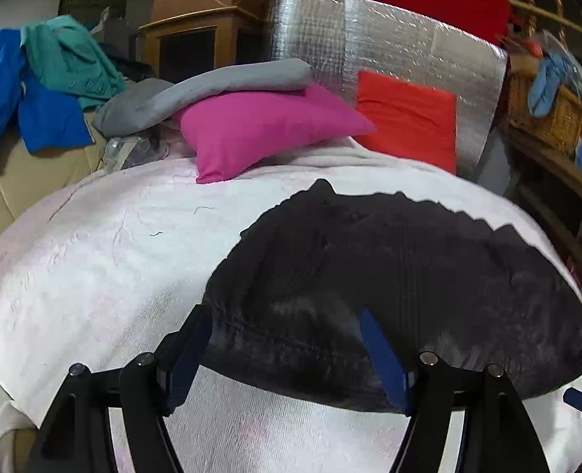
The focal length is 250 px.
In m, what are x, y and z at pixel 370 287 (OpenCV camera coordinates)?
(0.063, 0.040, 0.191)

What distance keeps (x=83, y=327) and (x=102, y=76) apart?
63.5cm

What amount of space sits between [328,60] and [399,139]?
444 millimetres

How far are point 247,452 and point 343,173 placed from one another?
494 mm

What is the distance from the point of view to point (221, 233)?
1.027 ft

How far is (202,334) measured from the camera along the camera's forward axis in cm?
9.6

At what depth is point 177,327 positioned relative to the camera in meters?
0.20

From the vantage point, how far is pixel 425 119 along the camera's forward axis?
0.73 meters

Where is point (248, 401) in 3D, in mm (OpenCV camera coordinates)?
(-32, 128, 164)

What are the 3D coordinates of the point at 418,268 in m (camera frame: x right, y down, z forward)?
(0.118, 0.029, 0.211)

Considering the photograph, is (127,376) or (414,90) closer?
(127,376)

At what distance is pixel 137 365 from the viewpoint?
65 mm

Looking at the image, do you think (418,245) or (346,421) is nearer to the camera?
(346,421)

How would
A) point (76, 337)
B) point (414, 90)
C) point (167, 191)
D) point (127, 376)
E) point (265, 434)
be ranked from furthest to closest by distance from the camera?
point (414, 90) → point (167, 191) → point (76, 337) → point (265, 434) → point (127, 376)

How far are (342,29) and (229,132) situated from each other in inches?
29.87

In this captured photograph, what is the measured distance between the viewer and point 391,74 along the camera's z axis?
0.79 m

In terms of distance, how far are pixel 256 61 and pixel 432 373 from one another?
112.8cm

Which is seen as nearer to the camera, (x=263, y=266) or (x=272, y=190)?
(x=263, y=266)

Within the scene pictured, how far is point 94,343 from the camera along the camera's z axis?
0.17m

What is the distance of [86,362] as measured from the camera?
15.3cm

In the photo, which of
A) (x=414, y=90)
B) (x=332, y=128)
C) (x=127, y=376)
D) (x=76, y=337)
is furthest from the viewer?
(x=414, y=90)

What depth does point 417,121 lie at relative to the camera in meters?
0.73

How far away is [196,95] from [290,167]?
0.827 feet
